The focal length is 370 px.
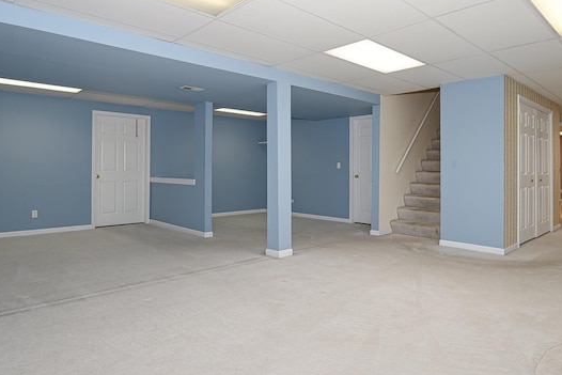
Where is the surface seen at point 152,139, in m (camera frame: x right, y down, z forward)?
(-2.70, -1.01, 8.06)

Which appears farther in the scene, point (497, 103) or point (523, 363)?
point (497, 103)

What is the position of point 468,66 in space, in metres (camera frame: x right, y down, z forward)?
(2.24, -1.44, 4.35)

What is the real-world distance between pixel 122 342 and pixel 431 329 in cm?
205

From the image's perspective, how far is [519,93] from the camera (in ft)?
16.8

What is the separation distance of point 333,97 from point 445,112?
1635mm

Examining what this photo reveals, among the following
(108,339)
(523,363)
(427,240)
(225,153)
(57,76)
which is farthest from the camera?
(225,153)

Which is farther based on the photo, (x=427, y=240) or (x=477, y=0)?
(x=427, y=240)

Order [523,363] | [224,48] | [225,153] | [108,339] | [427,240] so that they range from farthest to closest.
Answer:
[225,153] → [427,240] → [224,48] → [108,339] → [523,363]

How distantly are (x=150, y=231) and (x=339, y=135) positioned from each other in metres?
4.28

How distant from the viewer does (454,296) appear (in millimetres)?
3167

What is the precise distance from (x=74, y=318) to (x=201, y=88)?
10.9 feet

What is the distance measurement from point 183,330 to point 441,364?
167 cm

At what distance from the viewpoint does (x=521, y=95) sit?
17.0 ft

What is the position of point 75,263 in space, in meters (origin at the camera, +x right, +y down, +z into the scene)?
(-2.44, 0.90, 4.62)

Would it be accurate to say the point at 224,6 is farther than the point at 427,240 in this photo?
No

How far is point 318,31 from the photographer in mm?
3314

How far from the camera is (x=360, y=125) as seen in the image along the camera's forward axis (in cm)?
768

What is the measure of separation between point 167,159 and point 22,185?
2.61 metres

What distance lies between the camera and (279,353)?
7.46 ft

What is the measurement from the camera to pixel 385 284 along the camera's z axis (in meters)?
3.52

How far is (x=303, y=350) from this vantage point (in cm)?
229

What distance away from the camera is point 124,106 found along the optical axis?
764 centimetres
